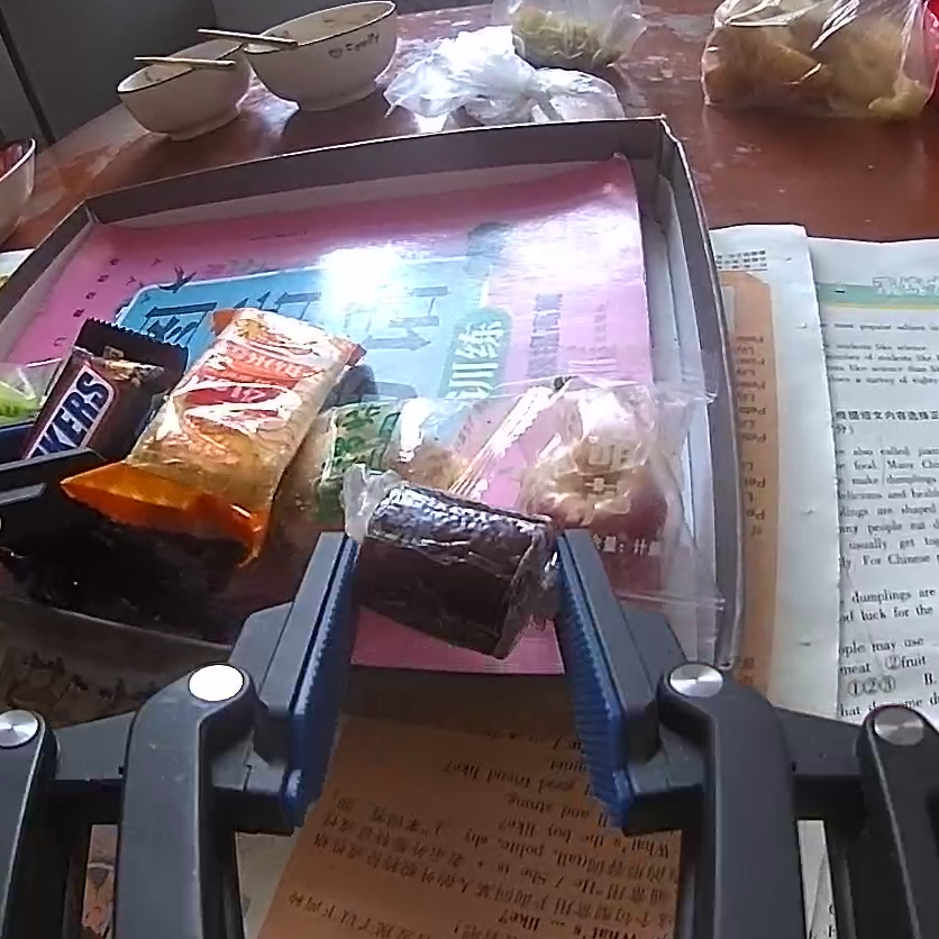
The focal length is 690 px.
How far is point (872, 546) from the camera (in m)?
0.154
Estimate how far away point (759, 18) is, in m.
0.324
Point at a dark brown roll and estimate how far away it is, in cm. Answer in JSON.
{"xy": [456, 568], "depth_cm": 10.9}
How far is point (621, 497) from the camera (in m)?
0.136
